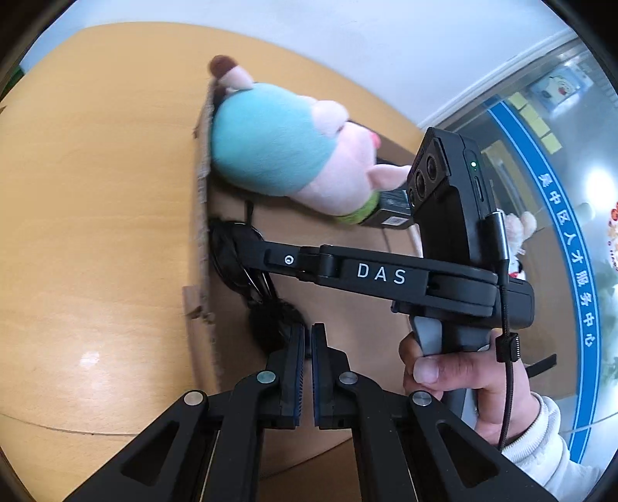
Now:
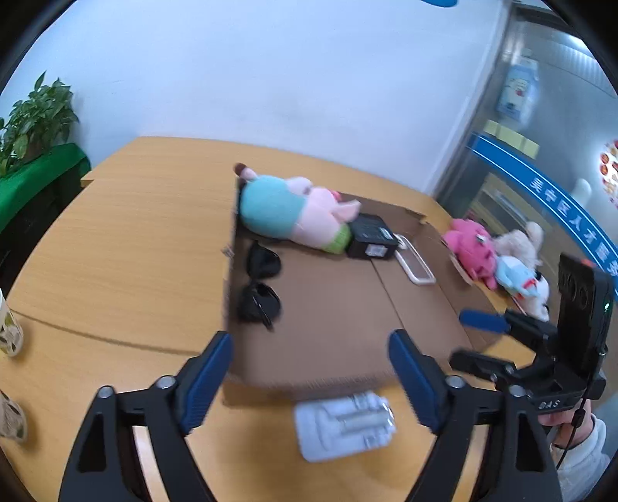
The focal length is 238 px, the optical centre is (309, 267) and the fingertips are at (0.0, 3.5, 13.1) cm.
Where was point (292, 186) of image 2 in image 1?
[319, 117]
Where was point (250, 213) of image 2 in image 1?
[234, 154]
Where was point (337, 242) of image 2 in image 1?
[360, 213]
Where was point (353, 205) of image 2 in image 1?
[401, 169]
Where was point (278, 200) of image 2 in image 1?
[291, 139]
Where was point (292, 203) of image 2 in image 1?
[314, 147]
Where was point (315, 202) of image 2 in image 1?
[350, 150]
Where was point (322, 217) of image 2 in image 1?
[353, 178]
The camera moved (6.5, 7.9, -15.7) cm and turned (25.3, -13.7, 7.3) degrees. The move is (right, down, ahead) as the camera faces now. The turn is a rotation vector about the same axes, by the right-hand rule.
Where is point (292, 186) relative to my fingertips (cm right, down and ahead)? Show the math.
Same point in image 1: (319, 117)
Lens distortion: large, but it mostly cancels out here
Without the rotation = (319, 117) rotated by (-25.3, 13.7, -7.3) degrees = (362, 233)
Shift in x = 362 − 292 = 70 px
Pixels from centre = 362 − 309 = 53 px
Depth = (focal length × move right − pixels from centre × move ahead) ÷ shift = (238 × 6.5 − 53 × (-15.7)) ÷ 70 = (1547 − (-832.1)) ÷ 70 = 2379.1 ÷ 70 = 34.0 cm
Right of the camera ≈ -2.4 cm
Down from the camera ≈ -12.1 cm
Offset = (right, down, depth) − fingertips = (-2.4, -12.1, 34.0) − (0.0, 3.5, 13.1) = (-2.4, -15.6, 20.9) cm
Is that point where the fingertips would close? no
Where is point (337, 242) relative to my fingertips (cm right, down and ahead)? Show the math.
Same point in image 1: (360, 213)
Lens distortion: small
Without the rotation = (360, 213) rotated by (-25.3, 13.7, -7.3) degrees = (423, 309)
Shift in x = 423 − 337 = 86 px
Pixels from centre = 423 − 309 = 114 px
Depth = (focal length × move right − pixels from centre × move ahead) ÷ shift = (238 × 6.5 − 114 × (-15.7)) ÷ 86 = (1547 − (-1789.8)) ÷ 86 = 3336.8 ÷ 86 = 38.8 cm
Right of the camera = (x − centre x) × depth ÷ focal length = (337 − 309) × 38.8 ÷ 238 = 4.6 cm
Down from the camera = (y − centre y) × depth ÷ focal length = (242 − 267) × 38.8 ÷ 238 = -4.1 cm
Offset = (right, down, depth) − fingertips = (4.6, -4.1, 38.8) − (0.0, 3.5, 13.1) = (4.6, -7.6, 25.7) cm
Is that point where the fingertips would close? no
